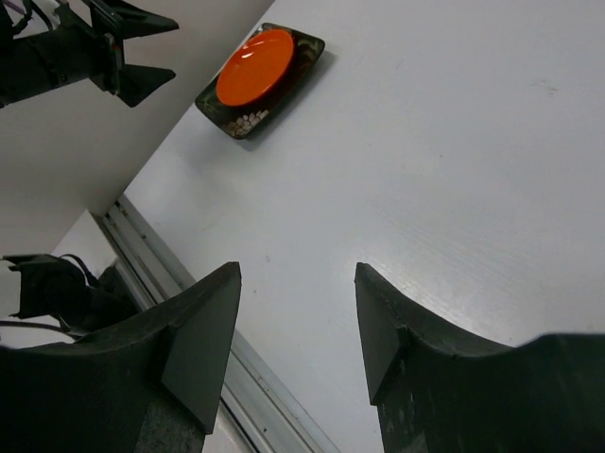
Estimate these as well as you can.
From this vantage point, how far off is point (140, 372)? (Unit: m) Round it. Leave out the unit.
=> 0.06
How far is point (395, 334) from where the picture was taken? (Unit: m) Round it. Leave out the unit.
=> 0.08
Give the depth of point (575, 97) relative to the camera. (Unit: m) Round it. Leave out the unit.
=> 0.34
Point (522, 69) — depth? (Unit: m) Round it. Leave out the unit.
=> 0.38
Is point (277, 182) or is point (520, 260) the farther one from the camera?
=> point (277, 182)
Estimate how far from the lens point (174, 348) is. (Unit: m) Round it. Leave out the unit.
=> 0.08
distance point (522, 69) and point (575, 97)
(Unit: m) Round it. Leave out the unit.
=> 0.06
